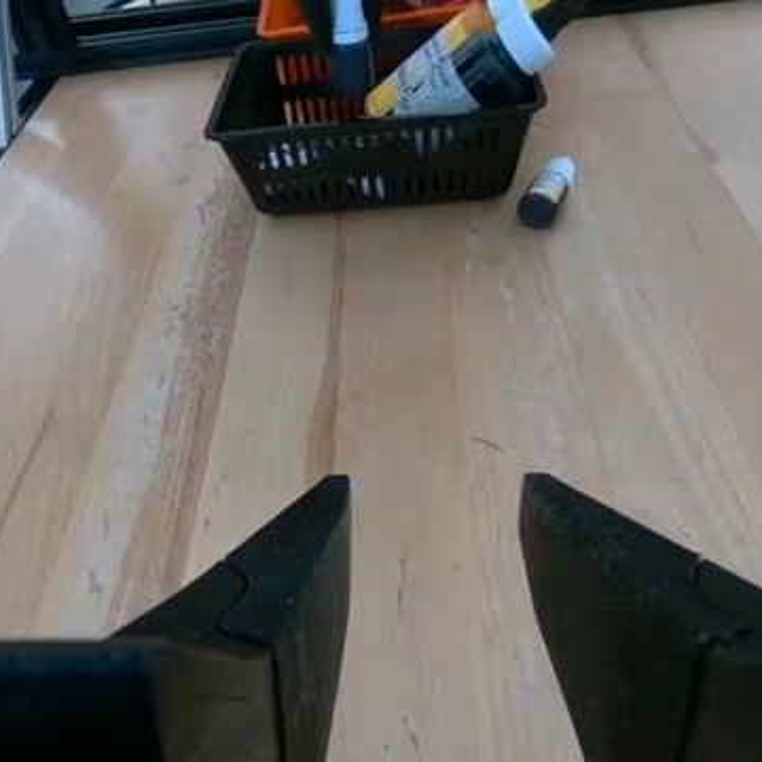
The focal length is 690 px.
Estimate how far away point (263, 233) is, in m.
0.357
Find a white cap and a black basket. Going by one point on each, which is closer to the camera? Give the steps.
White cap: pixel (525, 43), depth ≈ 29.1 cm
Black basket: pixel (324, 159), depth ≈ 32.4 cm
Depths: 29.1 < 32.4
Closer: white cap
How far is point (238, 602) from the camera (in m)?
0.065
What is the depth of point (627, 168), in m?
0.361
